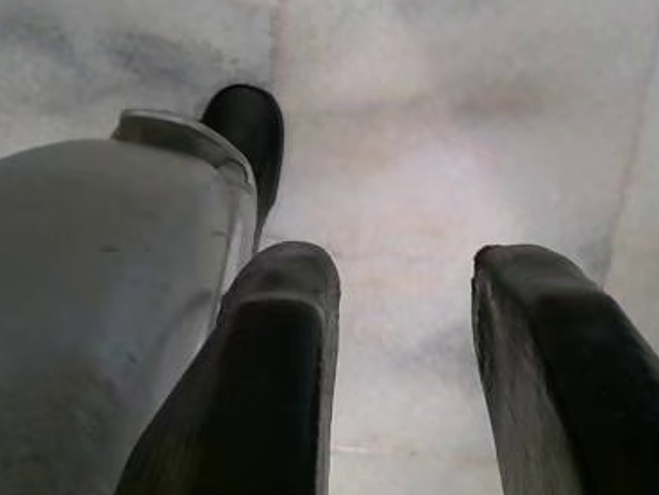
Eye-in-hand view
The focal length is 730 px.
Question: Work out how far the spot at (x=450, y=265) is from the camera's viewpoint.
(a) 63.4 cm
(b) 189.6 cm
(c) 36.7 cm
(d) 109.6 cm
Answer: a

Question: Any idea how far the spot at (x=450, y=265) is from the spot at (x=486, y=163)?
(a) 6.3 cm
(b) 14.4 cm
(c) 4.2 cm
(d) 9.5 cm
Answer: d

Question: If you measured from the camera, would the spot at (x=602, y=16) or the spot at (x=542, y=392) be closer?
(a) the spot at (x=542, y=392)
(b) the spot at (x=602, y=16)
Answer: a

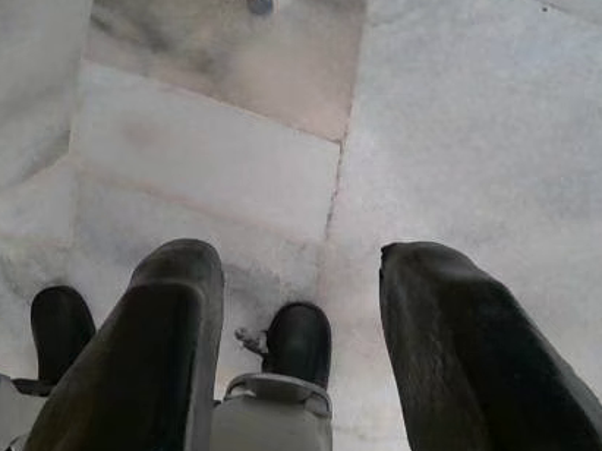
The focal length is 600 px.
Question: Work out how far the spot at (x=182, y=161) is from the camera's viewpoint.
(a) 35.2 cm
(b) 63.5 cm
(c) 19.5 cm
Answer: b

Question: Any idea how far the spot at (x=451, y=158) is from the spot at (x=350, y=220)?
(a) 8.2 cm
(b) 5.4 cm
(c) 18.8 cm
(d) 12.4 cm
Answer: d

